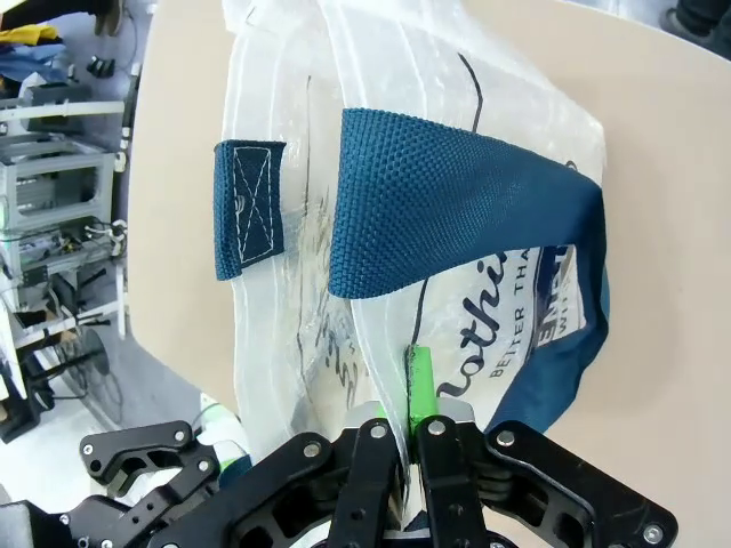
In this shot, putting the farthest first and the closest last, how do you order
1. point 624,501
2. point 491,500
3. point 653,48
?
point 653,48 → point 491,500 → point 624,501

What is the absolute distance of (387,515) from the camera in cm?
7.8

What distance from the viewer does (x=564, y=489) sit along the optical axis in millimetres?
79

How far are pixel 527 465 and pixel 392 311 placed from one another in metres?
0.057

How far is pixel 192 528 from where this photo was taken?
7.5 centimetres

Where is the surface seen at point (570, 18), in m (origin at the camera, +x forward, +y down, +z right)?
(0.285, -0.239, 0.190)

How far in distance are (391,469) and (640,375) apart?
1.111 ft

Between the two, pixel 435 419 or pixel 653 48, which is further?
pixel 653 48

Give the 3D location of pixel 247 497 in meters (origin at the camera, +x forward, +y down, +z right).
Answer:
(0.086, 0.049, -0.026)

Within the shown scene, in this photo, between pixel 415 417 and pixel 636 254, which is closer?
pixel 415 417

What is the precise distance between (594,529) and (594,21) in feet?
1.268

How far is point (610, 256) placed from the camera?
0.317m

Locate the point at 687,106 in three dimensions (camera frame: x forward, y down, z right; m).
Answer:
(0.250, -0.152, 0.279)

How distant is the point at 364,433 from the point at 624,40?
37.6 centimetres

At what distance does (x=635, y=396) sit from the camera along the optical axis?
12.57 inches

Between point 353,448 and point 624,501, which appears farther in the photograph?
point 353,448

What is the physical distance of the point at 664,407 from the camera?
303mm

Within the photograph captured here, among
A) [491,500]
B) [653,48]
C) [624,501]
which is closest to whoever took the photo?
[624,501]

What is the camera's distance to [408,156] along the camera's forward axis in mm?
89

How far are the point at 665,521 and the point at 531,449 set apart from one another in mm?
41

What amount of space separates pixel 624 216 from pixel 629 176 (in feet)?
0.116

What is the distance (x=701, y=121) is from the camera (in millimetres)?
245

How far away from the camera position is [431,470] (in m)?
0.088
